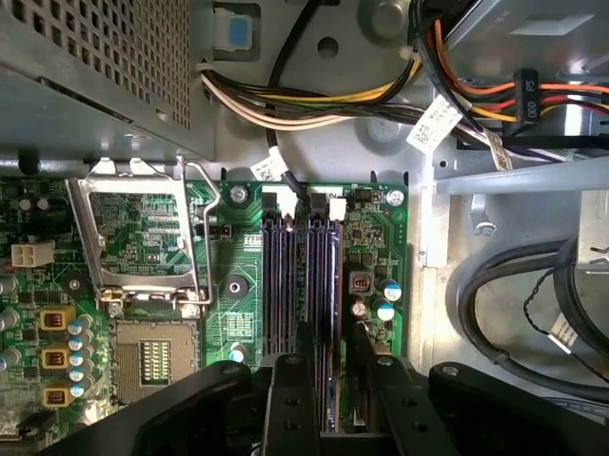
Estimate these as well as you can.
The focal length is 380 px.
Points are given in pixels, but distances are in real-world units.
> Please estimate how far the spot at (524,205) lies from the spot at (131,56). Answer in a sentence.
As the crow flies, the spot at (524,205) to the spot at (131,56) is 18.5 centimeters.
> What is the distance between the camera and the open processor socket @ (152,356)? Answer in a sentence.
Seen from the camera, the open processor socket @ (152,356) lies at a depth of 17.7 centimeters.
> Quick one: how much further out is the spot at (196,319) than the spot at (131,56)? Answer in a sentence.
With the spot at (131,56) set to zero depth, the spot at (196,319) sits at 8.4 centimeters.
> Is the ram @ (329,275) in excess of 6.9 centimeters from the lens? Answer yes or no.
yes
> How far are the spot at (324,228) and the spot at (500,98) from each other? Answer in a sentence.
The vector from the spot at (324,228) to the spot at (500,98) has a length of 9.0 centimeters.
> How much distance separates the camera from the spot at (324,228)? Answer in a sentence.
The camera's distance to the spot at (324,228) comes out to 16.4 centimeters.
> Calculate the distance from the open processor socket @ (152,356) to the ram @ (329,275). Answer in a sentence.
The open processor socket @ (152,356) and the ram @ (329,275) sit about 9.3 centimeters from each other.
